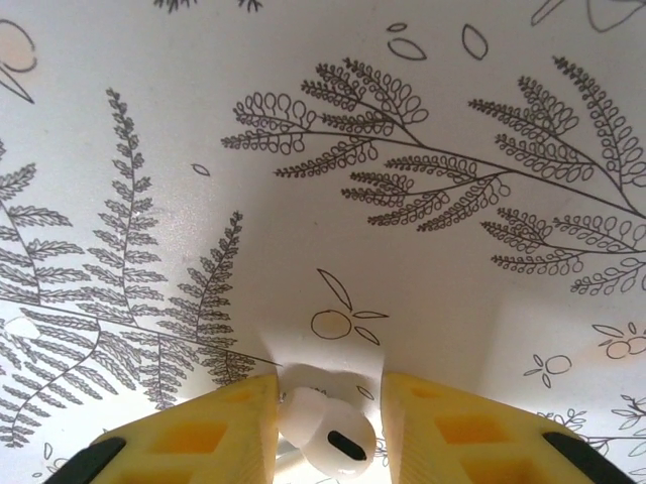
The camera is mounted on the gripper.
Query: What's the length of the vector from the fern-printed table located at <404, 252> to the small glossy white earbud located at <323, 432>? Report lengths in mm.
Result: It's about 44 mm.
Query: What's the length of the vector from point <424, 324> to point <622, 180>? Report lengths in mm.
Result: It's about 45 mm.
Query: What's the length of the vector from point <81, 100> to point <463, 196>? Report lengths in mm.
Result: It's about 67 mm.
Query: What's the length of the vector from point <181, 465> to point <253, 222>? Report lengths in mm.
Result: It's about 41 mm.
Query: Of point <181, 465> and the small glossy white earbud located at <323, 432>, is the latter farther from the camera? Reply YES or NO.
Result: YES.
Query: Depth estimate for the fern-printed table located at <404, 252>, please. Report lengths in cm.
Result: Somewhere near 7.6 cm.
